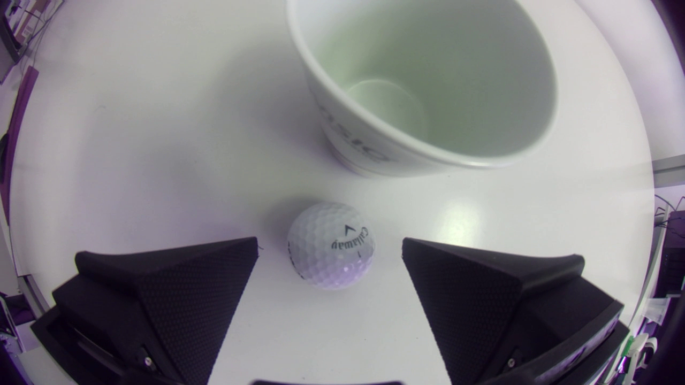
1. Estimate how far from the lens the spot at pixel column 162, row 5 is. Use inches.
Depth: 6.1 in.
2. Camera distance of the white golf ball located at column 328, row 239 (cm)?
That's 9.7 cm.
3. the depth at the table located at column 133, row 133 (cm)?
It's about 14.2 cm away.
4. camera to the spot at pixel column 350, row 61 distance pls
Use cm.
Close to 12.0 cm.
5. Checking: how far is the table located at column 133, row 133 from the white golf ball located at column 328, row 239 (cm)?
Roughly 17.2 cm in a straight line.
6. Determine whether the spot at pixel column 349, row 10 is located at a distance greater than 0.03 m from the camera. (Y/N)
Y
